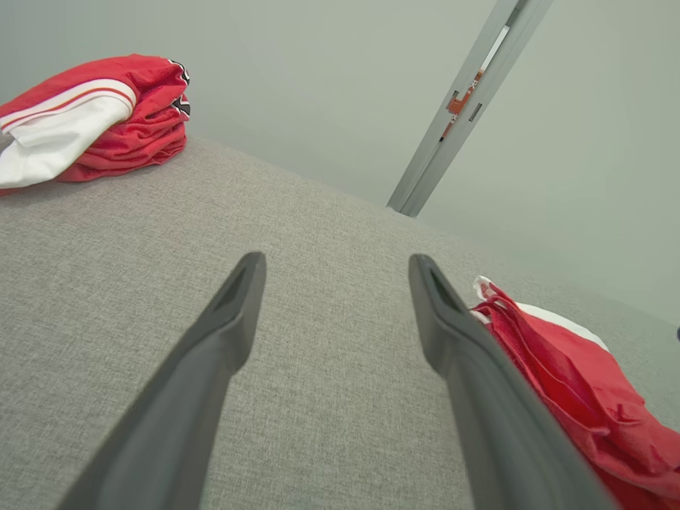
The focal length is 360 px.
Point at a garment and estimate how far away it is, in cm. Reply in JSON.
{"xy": [93, 124], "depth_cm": 26.1}
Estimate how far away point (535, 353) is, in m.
0.236
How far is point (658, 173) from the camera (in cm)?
69.6
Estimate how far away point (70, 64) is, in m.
0.673
